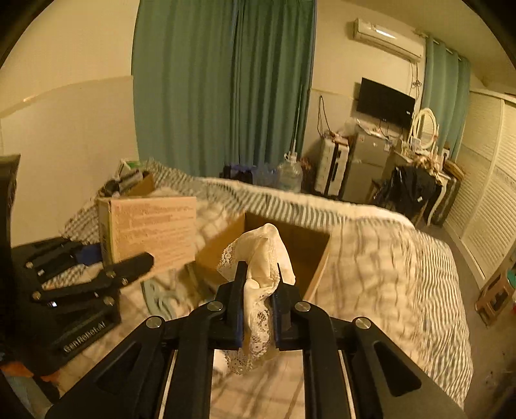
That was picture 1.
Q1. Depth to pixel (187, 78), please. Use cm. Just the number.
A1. 107.0

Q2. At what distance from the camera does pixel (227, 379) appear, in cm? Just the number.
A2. 21.0

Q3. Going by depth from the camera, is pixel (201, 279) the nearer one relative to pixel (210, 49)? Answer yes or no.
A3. Yes

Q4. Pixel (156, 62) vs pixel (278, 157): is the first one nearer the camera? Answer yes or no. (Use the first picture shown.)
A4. Yes

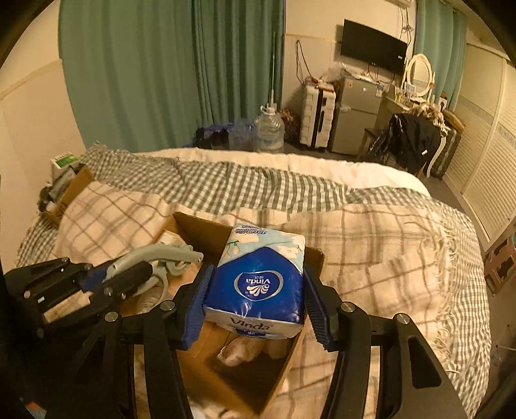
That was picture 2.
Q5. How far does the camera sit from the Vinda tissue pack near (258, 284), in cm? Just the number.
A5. 9.6

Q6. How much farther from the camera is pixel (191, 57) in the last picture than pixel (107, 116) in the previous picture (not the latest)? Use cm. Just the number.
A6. 74.3

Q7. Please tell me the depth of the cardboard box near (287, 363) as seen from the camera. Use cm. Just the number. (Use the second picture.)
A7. 12.5

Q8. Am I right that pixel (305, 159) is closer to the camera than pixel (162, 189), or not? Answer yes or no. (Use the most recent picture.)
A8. No

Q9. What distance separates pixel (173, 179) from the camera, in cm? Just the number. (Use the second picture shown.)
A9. 39.8

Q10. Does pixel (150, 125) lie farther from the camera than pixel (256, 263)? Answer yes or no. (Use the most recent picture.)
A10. Yes

